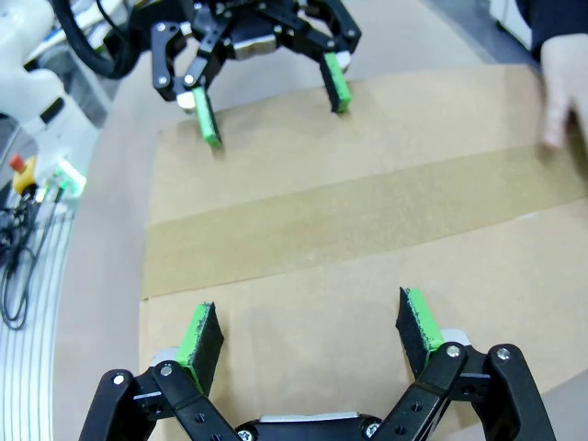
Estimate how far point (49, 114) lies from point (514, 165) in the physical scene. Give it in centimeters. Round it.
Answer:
Estimated: 63 cm.
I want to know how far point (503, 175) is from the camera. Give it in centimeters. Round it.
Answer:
Somewhere near 17 cm.
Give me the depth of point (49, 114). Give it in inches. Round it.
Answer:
17 in.
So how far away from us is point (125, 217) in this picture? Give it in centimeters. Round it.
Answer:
Roughly 35 cm from the viewpoint.
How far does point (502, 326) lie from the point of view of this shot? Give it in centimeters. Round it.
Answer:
About 13 cm.
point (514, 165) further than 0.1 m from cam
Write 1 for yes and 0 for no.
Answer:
1
